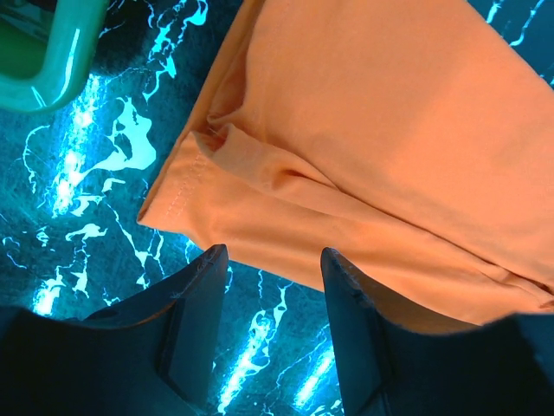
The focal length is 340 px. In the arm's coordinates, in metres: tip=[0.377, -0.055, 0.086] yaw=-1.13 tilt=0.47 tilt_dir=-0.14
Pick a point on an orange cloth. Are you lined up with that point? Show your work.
Orange cloth: at (376, 130)
Spot straight below the gripper: (245, 192)
Offset right in the image ≈ 0.086 m
Offset up in the image ≈ 0.034 m
Image right, in the arm's axes = (cos(yaw), sin(yaw)) = (cos(-1.13), sin(-1.13)) = (0.427, -0.904)
Image up, in the arm's axes = (-sin(yaw), cos(yaw)) = (0.904, 0.427)
Move = offset right × image right + offset up × image up = 0.086 × (0.427, -0.904) + 0.034 × (0.904, 0.427) = (0.067, -0.063) m
Goal = tip + move = (0.377, -0.055) + (0.067, -0.063) = (0.444, -0.118) m
Length of the move = √(0.067² + (-0.063)²) = 0.092 m
Lined up (within 0.02 m)? 0.092 ≥ 0.02, so no
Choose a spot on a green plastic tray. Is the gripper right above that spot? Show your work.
Green plastic tray: at (43, 74)
Spot straight below the gripper: (245, 192)
Offset right in the image ≈ -0.074 m
Offset up in the image ≈ 0.075 m
Image right, in the arm's axes = (cos(yaw), sin(yaw)) = (cos(-1.13), sin(-1.13)) = (0.427, -0.904)
Image up, in the arm's axes = (-sin(yaw), cos(yaw)) = (0.904, 0.427)
Move = offset right × image right + offset up × image up = -0.074 × (0.427, -0.904) + 0.075 × (0.904, 0.427) = (0.036, 0.099) m
Goal = tip + move = (0.377, -0.055) + (0.036, 0.099) = (0.413, 0.044) m
Length of the move = √(0.036² + 0.099²) = 0.105 m
Lined up (within 0.02 m)? 0.105 ≥ 0.02, so no
